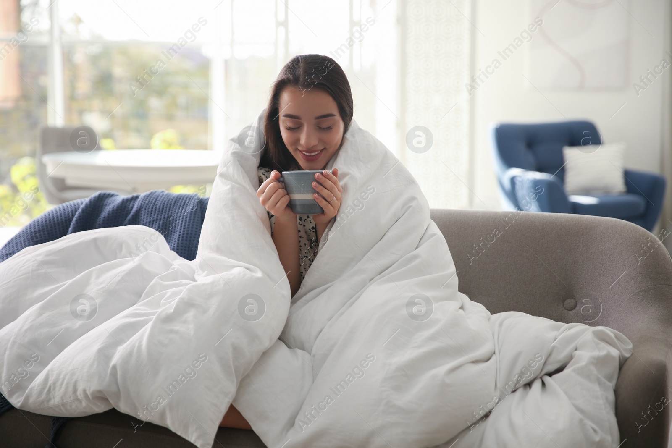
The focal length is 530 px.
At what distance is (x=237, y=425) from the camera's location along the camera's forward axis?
106 cm

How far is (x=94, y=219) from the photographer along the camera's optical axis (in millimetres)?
1595

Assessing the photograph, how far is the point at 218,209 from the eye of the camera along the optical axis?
1.28 m

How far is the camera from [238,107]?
15.3ft

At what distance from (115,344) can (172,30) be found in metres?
4.48

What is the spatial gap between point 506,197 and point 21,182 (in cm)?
436

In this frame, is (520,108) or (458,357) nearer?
(458,357)

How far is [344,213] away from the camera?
1262 millimetres

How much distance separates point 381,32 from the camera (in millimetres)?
4676

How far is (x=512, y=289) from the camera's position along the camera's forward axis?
1.36 meters

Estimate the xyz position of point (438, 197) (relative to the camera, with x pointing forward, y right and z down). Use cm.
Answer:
(468, 90, -24)

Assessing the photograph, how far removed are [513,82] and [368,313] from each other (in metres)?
4.13

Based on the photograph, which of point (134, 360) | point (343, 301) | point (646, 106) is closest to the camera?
point (134, 360)

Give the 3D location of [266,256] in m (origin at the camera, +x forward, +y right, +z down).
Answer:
(1.19, -0.16, 0.07)

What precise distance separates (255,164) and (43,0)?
4609mm

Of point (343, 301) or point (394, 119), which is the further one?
point (394, 119)

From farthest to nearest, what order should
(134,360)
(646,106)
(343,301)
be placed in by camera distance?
1. (646,106)
2. (343,301)
3. (134,360)

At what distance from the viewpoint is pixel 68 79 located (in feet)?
16.4

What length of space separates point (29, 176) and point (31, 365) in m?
4.60

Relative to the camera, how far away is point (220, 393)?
980 millimetres

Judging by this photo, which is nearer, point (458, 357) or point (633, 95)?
point (458, 357)

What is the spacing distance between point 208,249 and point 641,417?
93cm

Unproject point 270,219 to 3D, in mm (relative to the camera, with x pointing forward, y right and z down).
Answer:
(1352, -168, -11)
